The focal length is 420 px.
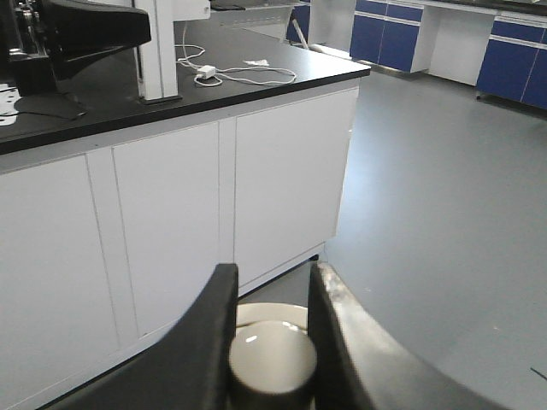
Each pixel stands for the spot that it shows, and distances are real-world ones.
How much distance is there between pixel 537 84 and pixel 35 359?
3.764 m

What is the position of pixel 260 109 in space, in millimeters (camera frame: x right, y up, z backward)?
(-33, 228, -1177)

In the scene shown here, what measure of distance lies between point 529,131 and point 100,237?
3.186m

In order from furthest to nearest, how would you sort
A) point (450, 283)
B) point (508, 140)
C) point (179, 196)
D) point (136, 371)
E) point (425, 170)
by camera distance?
point (508, 140)
point (425, 170)
point (450, 283)
point (179, 196)
point (136, 371)

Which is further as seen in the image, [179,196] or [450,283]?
[450,283]

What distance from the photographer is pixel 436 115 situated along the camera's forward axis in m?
3.395

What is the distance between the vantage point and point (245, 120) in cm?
127.1

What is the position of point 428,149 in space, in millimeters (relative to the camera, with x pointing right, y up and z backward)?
(1038, 280, -2803)

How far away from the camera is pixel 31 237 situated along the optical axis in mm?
968

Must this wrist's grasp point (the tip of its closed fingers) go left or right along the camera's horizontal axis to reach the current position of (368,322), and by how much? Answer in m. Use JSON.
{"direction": "right", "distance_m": 0.020}

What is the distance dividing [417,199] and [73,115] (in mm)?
1754

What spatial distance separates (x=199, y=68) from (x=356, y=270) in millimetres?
980

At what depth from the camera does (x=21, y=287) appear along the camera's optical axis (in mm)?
1003

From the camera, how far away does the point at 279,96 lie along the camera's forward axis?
120.2cm

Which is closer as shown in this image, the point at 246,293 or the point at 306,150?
the point at 306,150

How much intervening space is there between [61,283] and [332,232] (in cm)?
103.5

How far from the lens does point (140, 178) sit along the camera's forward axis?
3.600 ft

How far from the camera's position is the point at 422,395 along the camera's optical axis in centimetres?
6.2

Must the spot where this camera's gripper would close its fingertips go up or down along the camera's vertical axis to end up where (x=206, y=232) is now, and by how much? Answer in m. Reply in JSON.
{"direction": "down", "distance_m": 0.095}

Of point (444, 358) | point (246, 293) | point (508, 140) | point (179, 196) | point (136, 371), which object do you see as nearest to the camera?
point (136, 371)

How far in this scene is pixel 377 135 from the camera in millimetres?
2975

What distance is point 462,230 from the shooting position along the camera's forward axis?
1989 millimetres

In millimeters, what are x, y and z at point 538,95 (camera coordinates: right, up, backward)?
(2123, 768, -3383)

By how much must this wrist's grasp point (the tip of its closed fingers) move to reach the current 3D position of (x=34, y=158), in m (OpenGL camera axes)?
(-0.501, 0.099, -0.777)

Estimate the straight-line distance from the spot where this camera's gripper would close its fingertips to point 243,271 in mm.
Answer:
1368

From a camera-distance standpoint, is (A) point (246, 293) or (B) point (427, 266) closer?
(A) point (246, 293)

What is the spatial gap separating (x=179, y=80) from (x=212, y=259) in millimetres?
565
